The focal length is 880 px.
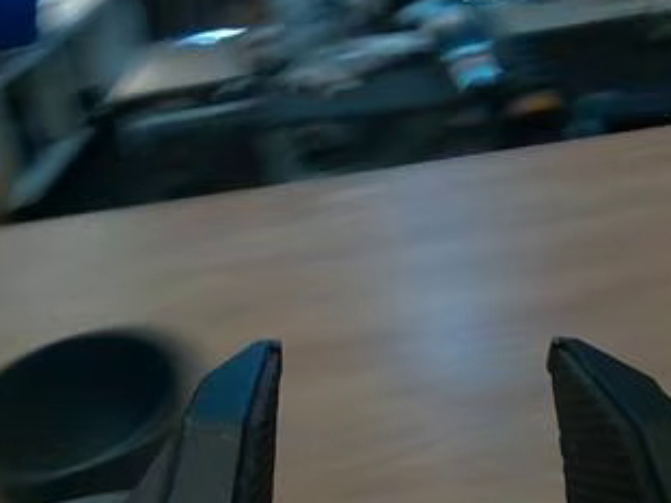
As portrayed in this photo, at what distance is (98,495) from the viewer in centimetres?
28.4

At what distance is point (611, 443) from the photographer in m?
0.085

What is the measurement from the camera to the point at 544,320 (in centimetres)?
44.3

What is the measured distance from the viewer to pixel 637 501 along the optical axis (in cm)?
7.8

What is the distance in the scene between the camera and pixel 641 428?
0.271ft

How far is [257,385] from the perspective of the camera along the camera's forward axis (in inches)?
3.62

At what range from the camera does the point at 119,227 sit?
0.781m

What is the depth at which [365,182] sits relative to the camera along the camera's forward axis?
0.743 m
